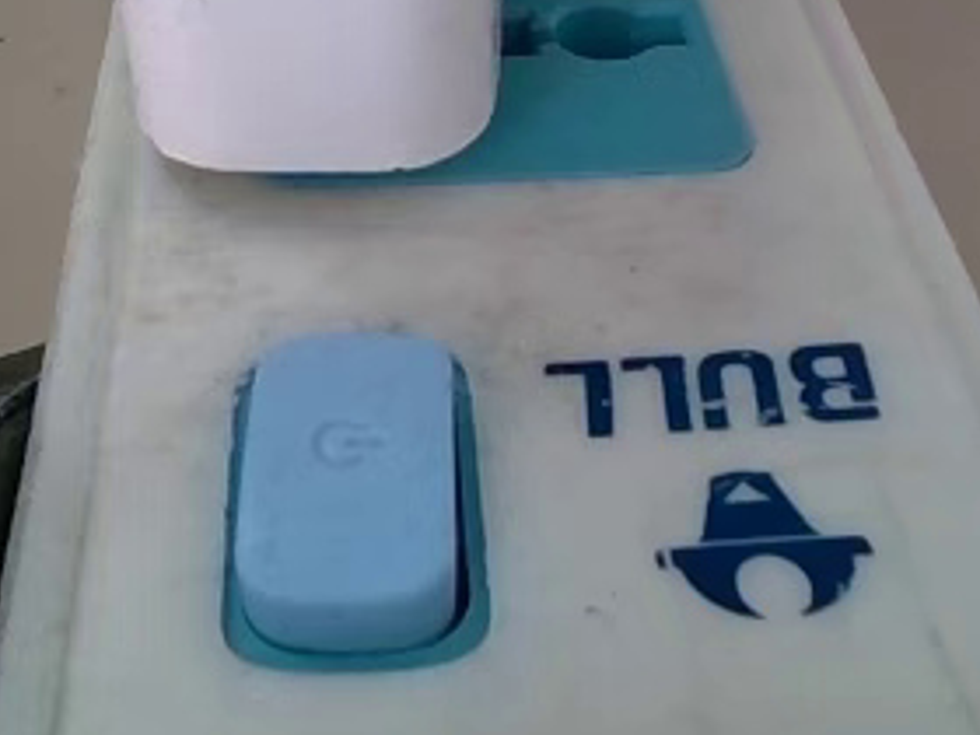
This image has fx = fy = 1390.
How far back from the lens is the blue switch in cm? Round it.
7 cm
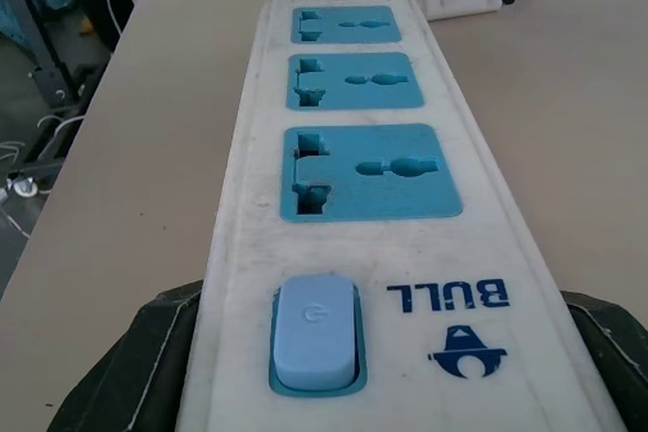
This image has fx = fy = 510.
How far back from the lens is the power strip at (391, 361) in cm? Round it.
7 cm
